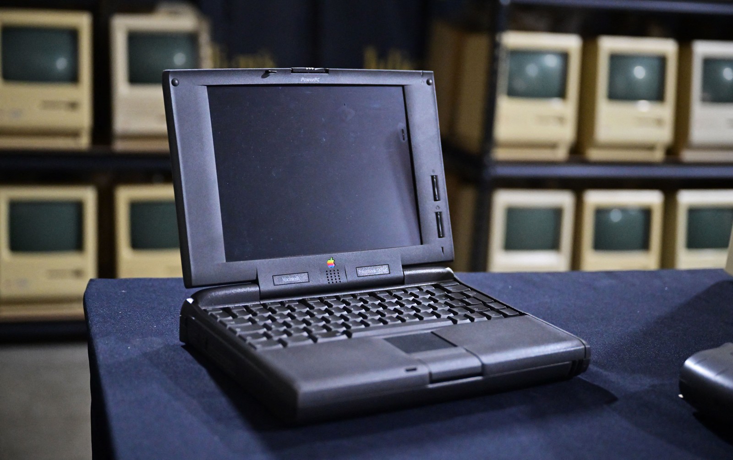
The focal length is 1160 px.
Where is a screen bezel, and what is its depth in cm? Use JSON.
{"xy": [207, 185], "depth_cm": 114.4}
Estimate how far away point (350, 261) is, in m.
1.206
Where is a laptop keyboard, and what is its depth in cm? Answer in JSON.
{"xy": [358, 314], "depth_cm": 113.8}
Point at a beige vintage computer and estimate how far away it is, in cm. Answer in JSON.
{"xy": [521, 94], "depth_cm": 279.5}
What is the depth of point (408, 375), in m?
1.021
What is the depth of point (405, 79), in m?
1.266
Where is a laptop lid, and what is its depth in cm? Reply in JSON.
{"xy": [306, 175], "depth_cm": 120.1}
